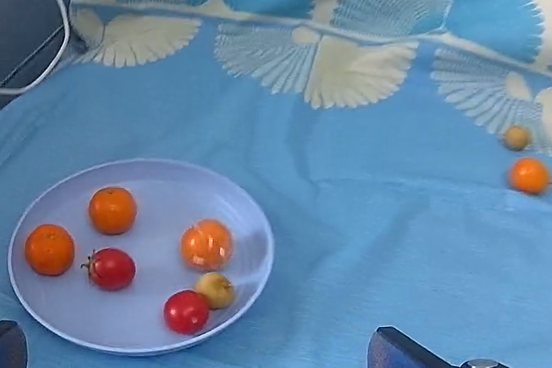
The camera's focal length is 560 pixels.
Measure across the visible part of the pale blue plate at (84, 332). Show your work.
Real size ≈ 19.4 cm
Opposite edges: (8, 257), (273, 257)
Apparent size = 273 - 8 = 265 px
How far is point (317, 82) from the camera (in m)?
0.599
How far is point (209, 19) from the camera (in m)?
0.708
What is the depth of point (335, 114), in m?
0.562
